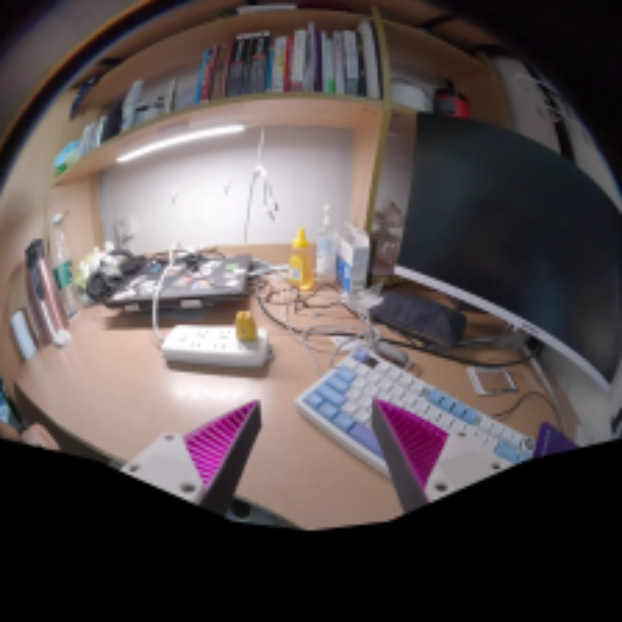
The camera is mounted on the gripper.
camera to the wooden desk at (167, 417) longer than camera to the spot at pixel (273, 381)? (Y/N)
N.
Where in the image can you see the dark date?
Not in view.
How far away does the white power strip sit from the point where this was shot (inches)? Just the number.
13.7
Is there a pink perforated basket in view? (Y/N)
N.
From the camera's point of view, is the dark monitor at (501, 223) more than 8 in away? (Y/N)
Y.
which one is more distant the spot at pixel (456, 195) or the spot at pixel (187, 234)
spot at pixel (187, 234)
